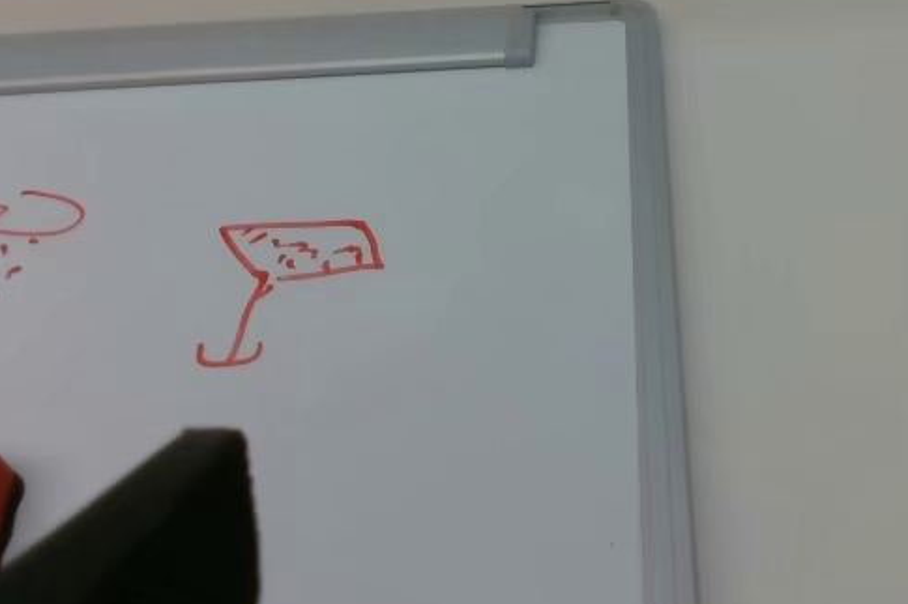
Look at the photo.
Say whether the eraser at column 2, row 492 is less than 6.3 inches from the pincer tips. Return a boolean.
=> False
